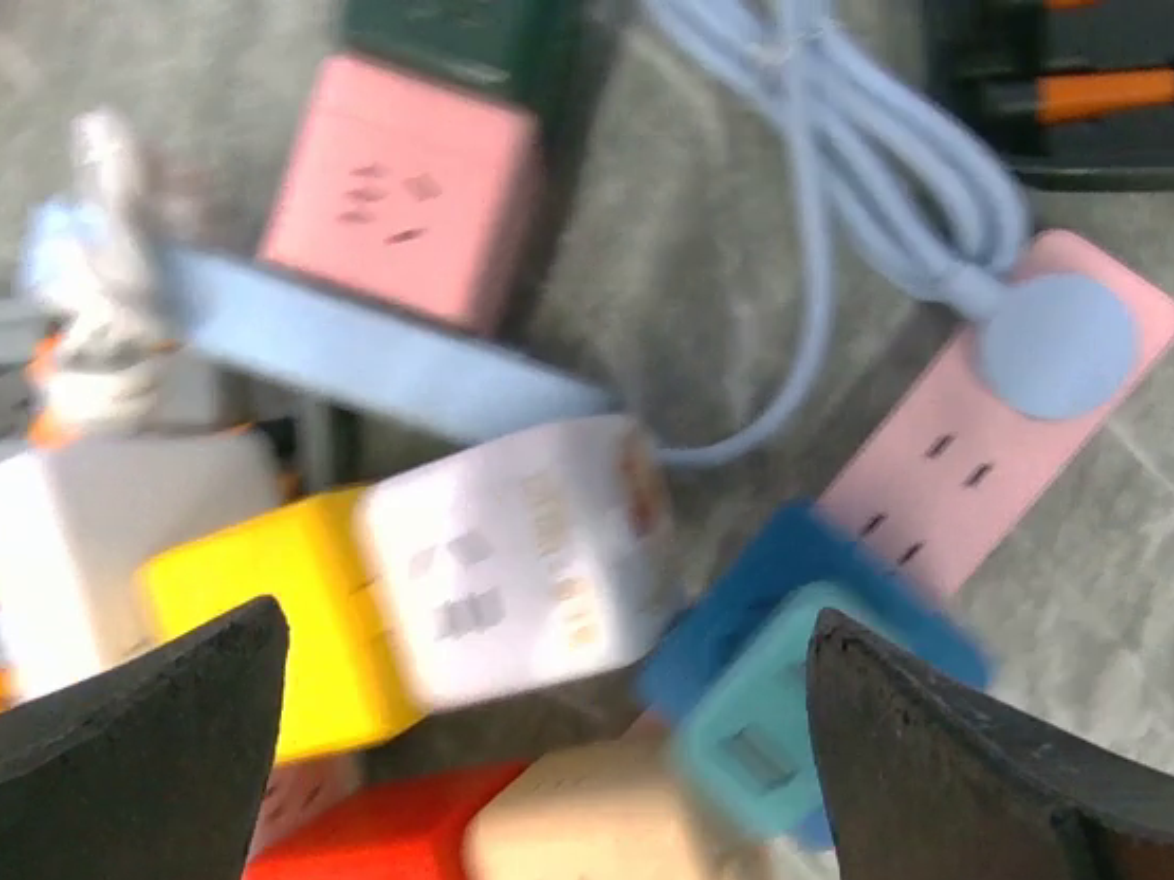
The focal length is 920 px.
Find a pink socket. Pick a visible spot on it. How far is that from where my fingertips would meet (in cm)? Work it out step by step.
Where the fingertips would meet: pixel (546, 620), depth ≈ 14.9 cm
Pink socket: pixel (409, 189), depth ≈ 24.5 cm
Ahead = object depth - fingertip depth = 24.5 - 14.9 = 9.6 cm
Right of the fingertips ≈ -4.1 cm
Down from the fingertips ≈ -10.5 cm
Straight-line distance = √(ahead² + right² + down²) = √(9.6² + (-4.1)² + (-10.5)²) = 14.8 cm
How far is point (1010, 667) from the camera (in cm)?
27.3
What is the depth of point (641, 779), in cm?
21.0
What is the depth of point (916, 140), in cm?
24.1
